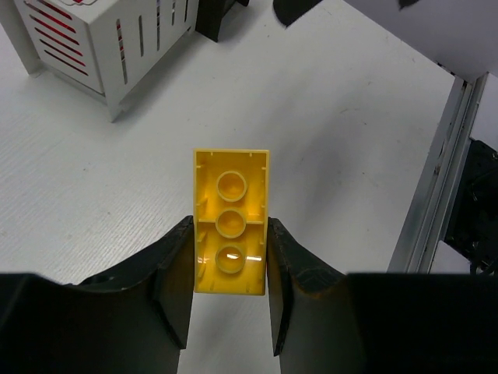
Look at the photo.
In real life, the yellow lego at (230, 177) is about 0.063 m long.
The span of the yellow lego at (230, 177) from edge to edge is 0.032 m.
